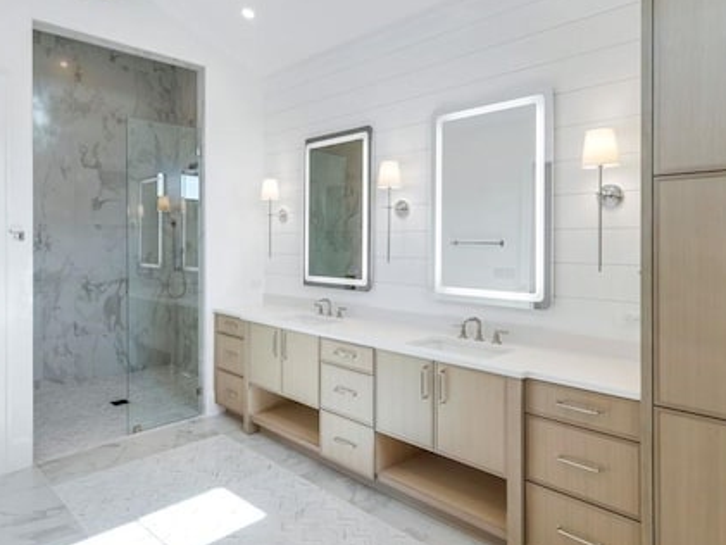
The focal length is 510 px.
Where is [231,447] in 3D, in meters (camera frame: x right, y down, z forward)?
(-0.94, 1.23, 3.59)

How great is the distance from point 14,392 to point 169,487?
1173 mm

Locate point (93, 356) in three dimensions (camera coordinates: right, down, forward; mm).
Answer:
(-2759, 854, 5005)

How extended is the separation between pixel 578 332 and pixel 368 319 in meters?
1.44

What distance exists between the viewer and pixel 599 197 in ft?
8.61

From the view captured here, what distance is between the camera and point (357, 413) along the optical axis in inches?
121

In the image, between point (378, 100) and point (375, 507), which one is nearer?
point (375, 507)

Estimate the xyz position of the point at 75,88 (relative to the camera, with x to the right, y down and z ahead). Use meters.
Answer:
(-2.86, -1.82, 4.71)

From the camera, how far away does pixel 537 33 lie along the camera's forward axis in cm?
280

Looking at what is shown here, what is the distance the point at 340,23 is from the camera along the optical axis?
11.5ft

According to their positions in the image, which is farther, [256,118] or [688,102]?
[256,118]

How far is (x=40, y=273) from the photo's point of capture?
4.63m

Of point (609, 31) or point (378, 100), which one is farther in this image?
point (378, 100)

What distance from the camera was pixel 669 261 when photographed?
1948mm

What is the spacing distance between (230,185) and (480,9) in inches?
90.8

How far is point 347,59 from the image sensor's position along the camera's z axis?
3.72 meters

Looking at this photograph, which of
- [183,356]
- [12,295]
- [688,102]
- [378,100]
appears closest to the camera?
[688,102]

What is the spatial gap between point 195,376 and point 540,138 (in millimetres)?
3147

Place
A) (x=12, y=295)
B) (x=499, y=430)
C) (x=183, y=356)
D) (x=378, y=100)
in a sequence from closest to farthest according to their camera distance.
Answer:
(x=499, y=430) → (x=12, y=295) → (x=378, y=100) → (x=183, y=356)

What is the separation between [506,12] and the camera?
114 inches

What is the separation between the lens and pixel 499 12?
2.93 m

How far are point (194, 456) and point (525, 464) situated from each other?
2.15 metres

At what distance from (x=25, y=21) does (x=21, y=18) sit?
3cm
